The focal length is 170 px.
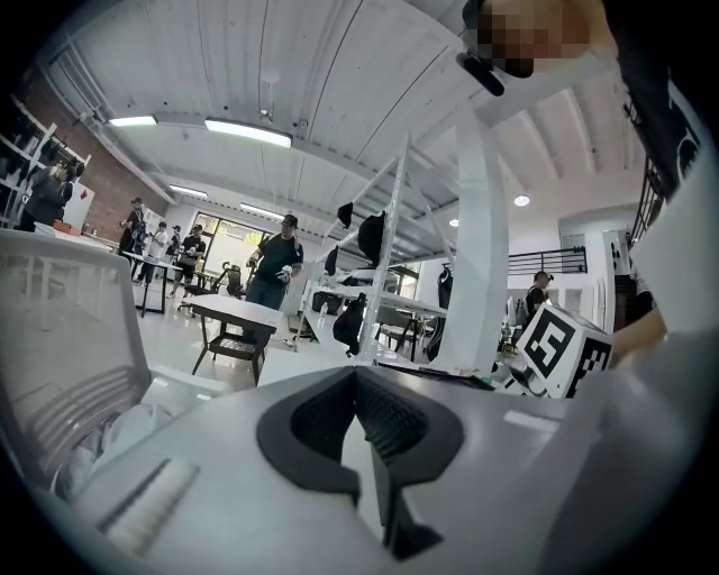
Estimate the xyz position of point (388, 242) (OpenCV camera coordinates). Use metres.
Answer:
(0.153, -0.179, 0.732)

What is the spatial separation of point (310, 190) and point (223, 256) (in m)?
3.246

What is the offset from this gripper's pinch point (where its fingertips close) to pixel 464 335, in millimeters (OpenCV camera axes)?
(525, 203, 602)

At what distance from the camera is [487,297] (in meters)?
0.660

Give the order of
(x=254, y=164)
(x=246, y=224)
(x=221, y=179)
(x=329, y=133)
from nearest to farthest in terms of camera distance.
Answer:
(x=329, y=133), (x=254, y=164), (x=221, y=179), (x=246, y=224)

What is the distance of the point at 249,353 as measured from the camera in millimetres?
1153

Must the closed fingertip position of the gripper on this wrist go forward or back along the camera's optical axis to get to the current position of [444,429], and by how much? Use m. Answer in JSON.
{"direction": "back", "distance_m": 0.065}

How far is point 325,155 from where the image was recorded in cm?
201.3

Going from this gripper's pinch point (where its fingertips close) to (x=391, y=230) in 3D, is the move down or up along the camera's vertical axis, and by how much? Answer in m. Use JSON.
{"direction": "up", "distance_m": 0.288}

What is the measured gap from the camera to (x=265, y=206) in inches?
146.70

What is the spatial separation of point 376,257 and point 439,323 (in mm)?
1044

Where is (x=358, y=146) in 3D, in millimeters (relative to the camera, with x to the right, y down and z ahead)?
(70, -1805, 1899)

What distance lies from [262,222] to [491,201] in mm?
5061

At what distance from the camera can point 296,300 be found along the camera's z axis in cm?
491.7

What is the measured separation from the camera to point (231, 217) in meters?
4.061

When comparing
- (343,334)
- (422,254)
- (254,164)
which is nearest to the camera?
(343,334)

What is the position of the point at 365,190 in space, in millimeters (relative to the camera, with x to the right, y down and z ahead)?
(98, -755, 1289)

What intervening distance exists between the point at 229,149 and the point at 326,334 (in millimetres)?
3383

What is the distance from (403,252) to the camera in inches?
53.88

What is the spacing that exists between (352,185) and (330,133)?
109.9 centimetres

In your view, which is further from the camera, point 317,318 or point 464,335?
point 317,318

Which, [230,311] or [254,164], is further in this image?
[254,164]

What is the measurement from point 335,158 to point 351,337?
2.407 m

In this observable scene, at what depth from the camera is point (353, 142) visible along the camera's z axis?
1.842 metres

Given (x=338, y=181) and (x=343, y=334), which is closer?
(x=343, y=334)

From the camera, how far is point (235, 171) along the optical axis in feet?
8.704

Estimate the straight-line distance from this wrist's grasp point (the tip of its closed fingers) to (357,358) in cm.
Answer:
63.7
